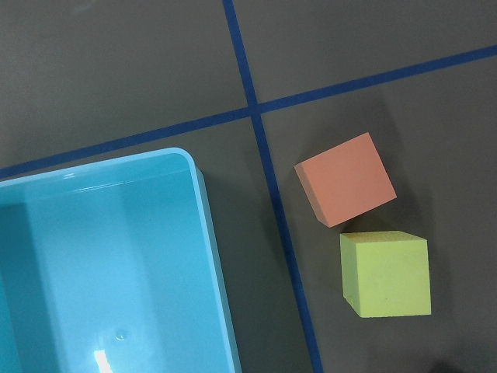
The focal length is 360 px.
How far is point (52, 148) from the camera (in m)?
0.373
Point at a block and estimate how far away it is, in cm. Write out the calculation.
Position in the image: (385, 273)
Edge pixels: (383, 232), (387, 315)
Apparent size = √((387 − 383)² + (315 − 232)²) = 83 px
Real size ≈ 7.6 cm
Depth = focal length × real size ÷ apparent size = 360 × 7.6 ÷ 83 = 33.0 cm
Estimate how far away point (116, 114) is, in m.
0.370
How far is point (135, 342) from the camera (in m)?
0.372
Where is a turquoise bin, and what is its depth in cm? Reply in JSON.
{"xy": [112, 284], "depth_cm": 37.2}
